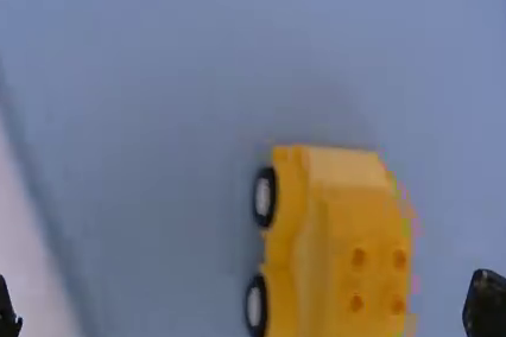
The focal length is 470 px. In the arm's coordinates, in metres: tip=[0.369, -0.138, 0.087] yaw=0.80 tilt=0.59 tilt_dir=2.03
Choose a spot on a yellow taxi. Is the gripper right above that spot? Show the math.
Yellow taxi: pixel (330, 271)
Going straight down, the gripper lands at: (183, 230)
Gap right in the image ≈ 0.049 m
Gap up in the image ≈ -0.011 m
Image right, in the arm's axes = (cos(yaw), sin(yaw)) = (cos(0.80), sin(0.80)) = (0.697, 0.717)
Image up, in the arm's axes = (-sin(yaw), cos(yaw)) = (-0.717, 0.697)
Move = gap right · image right + gap up · image up = 0.049 · (0.697, 0.717) + (-0.011) · (-0.717, 0.697) = (0.042, 0.027) m
Goal = tip + move = (0.369, -0.138) + (0.042, 0.027) = (0.411, -0.111) m
Distance to move = √(0.042² + 0.027²) = 0.050 m
Lined up (within 0.02 m)? 0.050 ≥ 0.02, so no
